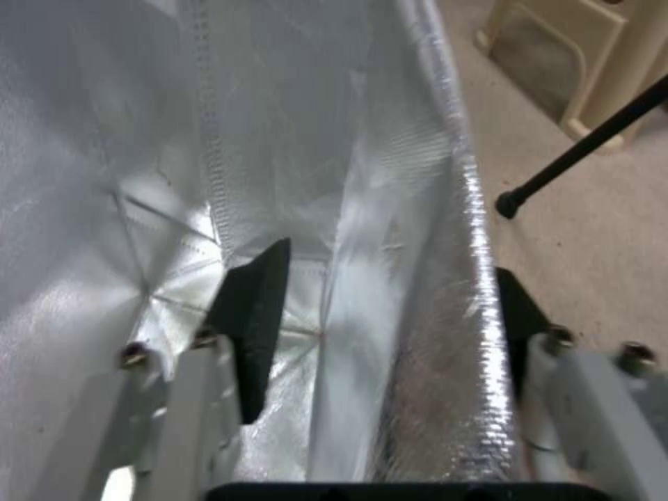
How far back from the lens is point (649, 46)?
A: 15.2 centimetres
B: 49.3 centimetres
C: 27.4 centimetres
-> B: 49.3 centimetres
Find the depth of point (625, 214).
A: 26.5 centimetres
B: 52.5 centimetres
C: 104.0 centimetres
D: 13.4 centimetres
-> B: 52.5 centimetres
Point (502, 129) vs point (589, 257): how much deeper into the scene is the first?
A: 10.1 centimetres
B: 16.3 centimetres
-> B: 16.3 centimetres
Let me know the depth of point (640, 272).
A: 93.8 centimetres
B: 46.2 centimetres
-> B: 46.2 centimetres
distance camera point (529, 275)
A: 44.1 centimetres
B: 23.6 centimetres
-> A: 44.1 centimetres
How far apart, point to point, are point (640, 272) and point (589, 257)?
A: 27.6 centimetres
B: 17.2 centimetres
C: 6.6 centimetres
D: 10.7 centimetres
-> C: 6.6 centimetres
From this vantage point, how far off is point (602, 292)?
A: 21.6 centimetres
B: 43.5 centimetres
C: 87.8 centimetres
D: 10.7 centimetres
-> B: 43.5 centimetres
